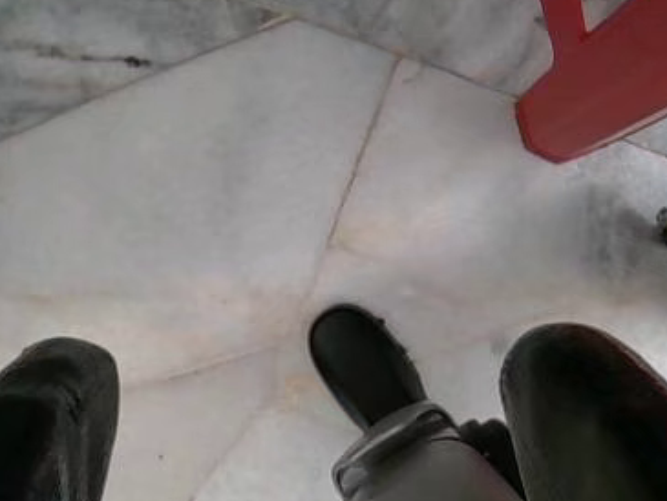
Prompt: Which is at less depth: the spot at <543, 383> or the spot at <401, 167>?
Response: the spot at <543, 383>

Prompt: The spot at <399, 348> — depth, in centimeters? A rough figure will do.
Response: 64 centimeters

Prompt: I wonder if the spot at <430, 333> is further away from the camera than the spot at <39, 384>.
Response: yes

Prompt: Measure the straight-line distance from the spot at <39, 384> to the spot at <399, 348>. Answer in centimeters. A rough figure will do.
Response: 58 centimeters

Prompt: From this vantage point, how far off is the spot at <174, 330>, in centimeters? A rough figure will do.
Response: 65 centimeters

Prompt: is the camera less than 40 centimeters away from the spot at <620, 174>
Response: no

